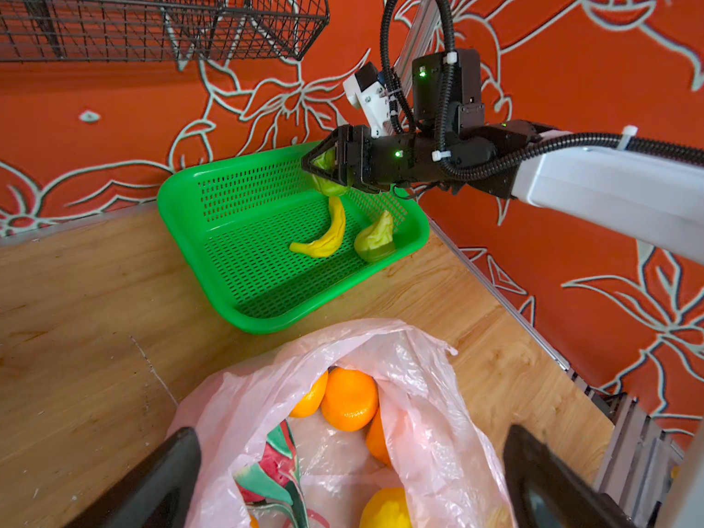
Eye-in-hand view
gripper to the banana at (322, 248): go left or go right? left
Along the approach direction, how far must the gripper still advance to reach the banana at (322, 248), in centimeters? 41.9
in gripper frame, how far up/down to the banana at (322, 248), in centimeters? down 12.2
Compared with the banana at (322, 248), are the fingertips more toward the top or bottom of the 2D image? bottom
